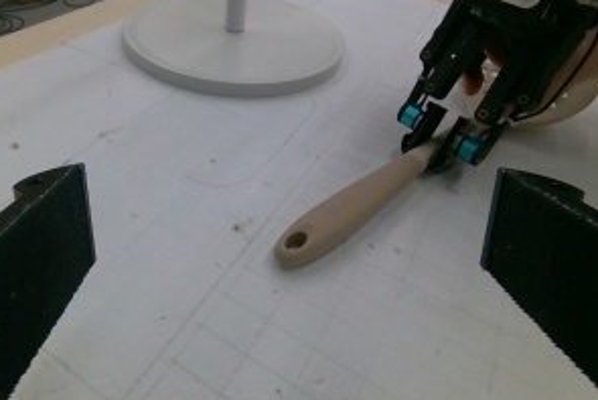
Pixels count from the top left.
(1) From this photo, how wide is the handle at pixel x=323, y=228? [mm]
Solution: 20
(2) How much distance separates the camera from the handle at pixel x=323, y=228? [mm]
Solution: 229
